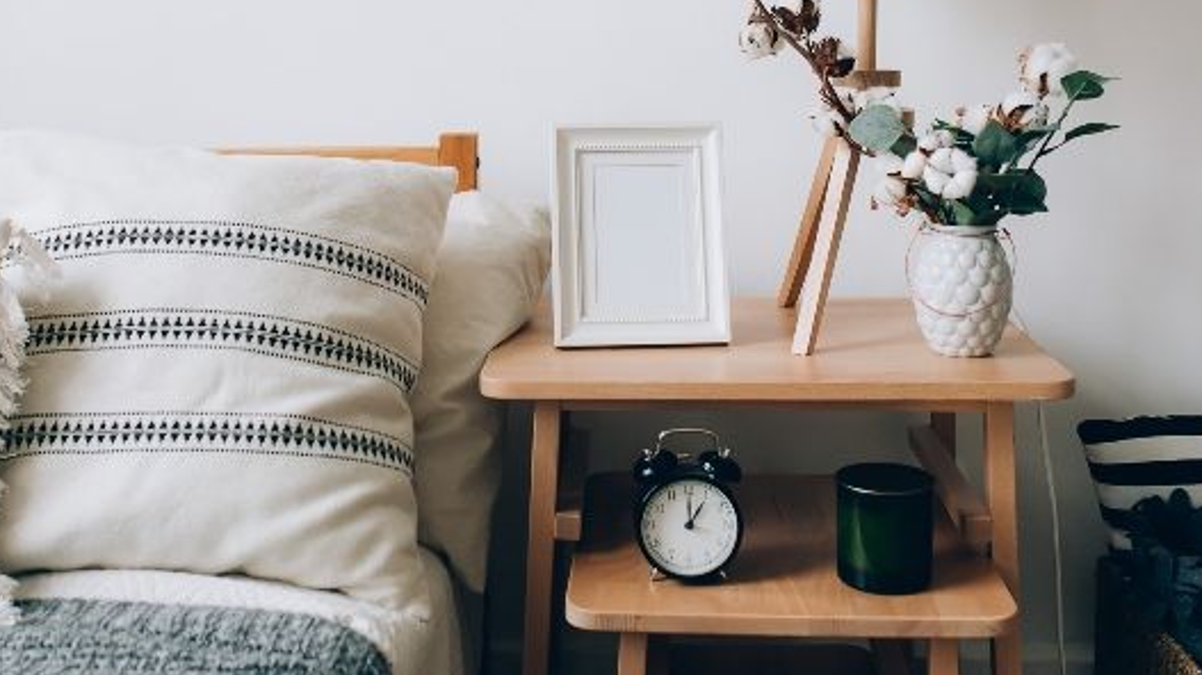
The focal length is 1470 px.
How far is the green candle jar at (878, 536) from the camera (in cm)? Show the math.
Edges: (884, 462), (885, 595)
Physical size ≈ 12.8 cm
Apparent size = √((885 - 884)² + (595 - 462)²) = 133 px
Distance from the camera = focal length · physical size / apparent size = 1470 · 12.8 / 133 = 141.5 cm
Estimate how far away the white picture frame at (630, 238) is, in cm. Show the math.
Edges: (640, 127), (640, 347)
Physical size ≈ 24.2 cm
Apparent size = 347 - 127 = 220 px
Distance from the camera = focal length · physical size / apparent size = 1470 · 24.2 / 220 = 161.7 cm
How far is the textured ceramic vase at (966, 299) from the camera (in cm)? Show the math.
Edges: (960, 227), (960, 358)
Physical size ≈ 13.6 cm
Apparent size = 358 - 227 = 131 px
Distance from the camera = focal length · physical size / apparent size = 1470 · 13.6 / 131 = 152.6 cm
